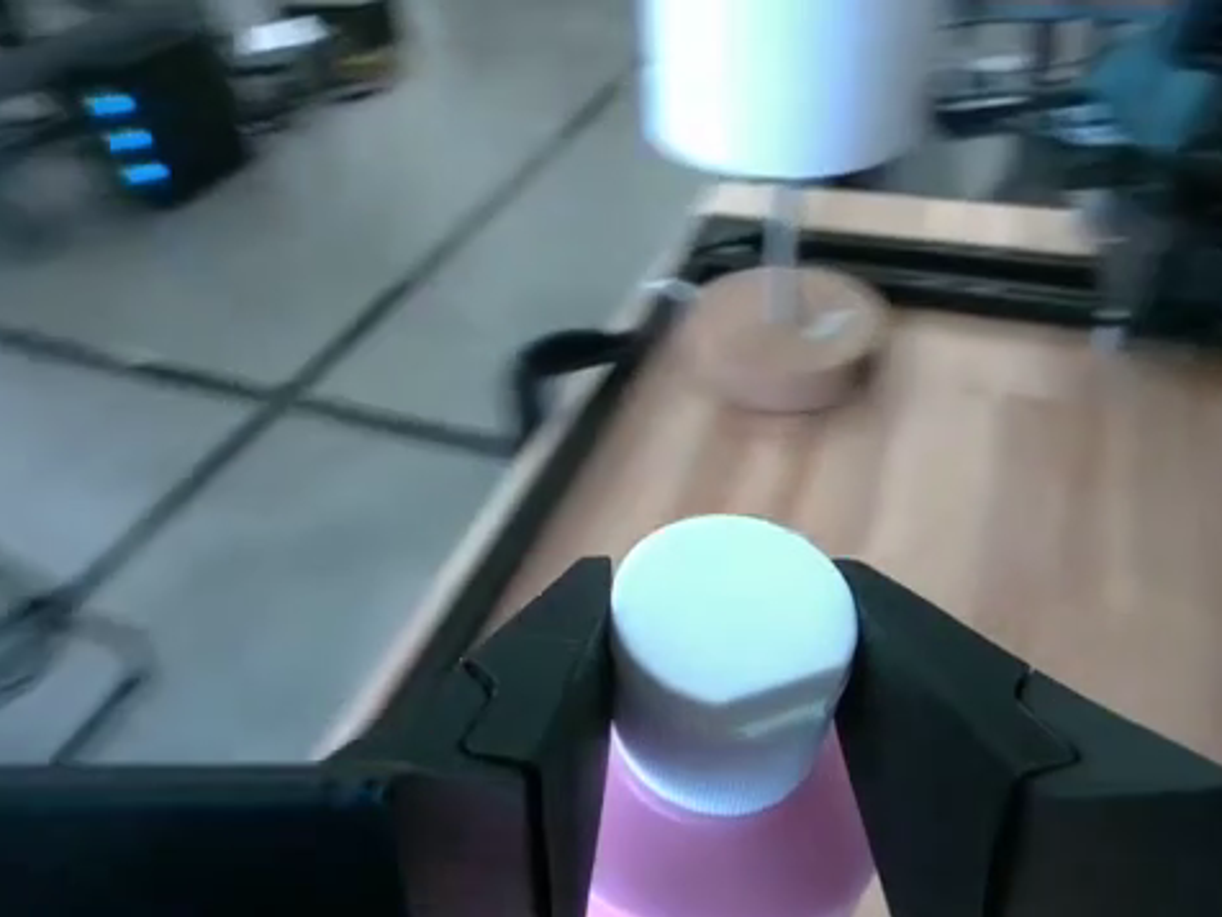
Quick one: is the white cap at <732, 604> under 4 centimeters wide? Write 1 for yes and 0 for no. 1
